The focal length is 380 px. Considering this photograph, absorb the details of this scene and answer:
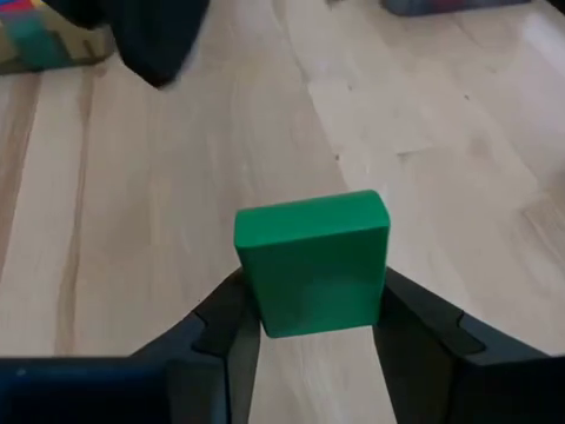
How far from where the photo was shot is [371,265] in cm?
8.1

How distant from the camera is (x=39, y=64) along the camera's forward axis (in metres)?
0.350

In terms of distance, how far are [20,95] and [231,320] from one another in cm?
36.6

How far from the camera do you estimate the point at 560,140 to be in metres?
0.307

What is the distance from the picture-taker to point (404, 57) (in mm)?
369

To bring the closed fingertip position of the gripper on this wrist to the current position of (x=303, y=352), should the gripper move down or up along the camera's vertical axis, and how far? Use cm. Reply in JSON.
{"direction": "down", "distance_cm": 5.9}

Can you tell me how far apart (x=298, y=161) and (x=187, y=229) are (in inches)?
3.82

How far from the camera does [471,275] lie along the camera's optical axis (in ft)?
0.787

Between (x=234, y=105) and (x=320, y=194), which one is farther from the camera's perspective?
(x=234, y=105)

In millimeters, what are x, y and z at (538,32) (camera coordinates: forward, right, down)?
(396, 264, -185)

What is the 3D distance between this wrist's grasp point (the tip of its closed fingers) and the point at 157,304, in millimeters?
149

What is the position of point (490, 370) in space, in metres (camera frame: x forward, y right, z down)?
(0.053, 0.029, 0.022)

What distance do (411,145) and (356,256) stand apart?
24.7 centimetres

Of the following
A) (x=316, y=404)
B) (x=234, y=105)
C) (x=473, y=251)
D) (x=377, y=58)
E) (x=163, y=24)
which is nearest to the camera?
(x=163, y=24)

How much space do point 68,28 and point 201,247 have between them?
0.806 feet

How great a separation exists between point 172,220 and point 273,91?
0.153m

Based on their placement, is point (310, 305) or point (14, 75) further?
point (14, 75)

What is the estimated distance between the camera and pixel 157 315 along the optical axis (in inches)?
8.77

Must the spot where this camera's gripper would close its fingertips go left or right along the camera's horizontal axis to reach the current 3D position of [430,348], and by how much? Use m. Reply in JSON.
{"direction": "right", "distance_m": 0.018}

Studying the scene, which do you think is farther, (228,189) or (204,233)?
(228,189)

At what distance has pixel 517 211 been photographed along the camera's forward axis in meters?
0.268

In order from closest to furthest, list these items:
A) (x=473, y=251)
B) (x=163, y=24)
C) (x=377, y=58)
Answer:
(x=163, y=24) → (x=473, y=251) → (x=377, y=58)

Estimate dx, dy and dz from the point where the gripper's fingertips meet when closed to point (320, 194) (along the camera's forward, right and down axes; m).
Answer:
(0.165, 0.018, -0.031)

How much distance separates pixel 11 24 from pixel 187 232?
0.828 ft

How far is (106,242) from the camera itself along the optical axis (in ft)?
0.821

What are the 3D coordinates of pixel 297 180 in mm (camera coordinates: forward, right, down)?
(281, 11, -23)

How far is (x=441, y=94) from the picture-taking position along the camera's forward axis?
33.8cm
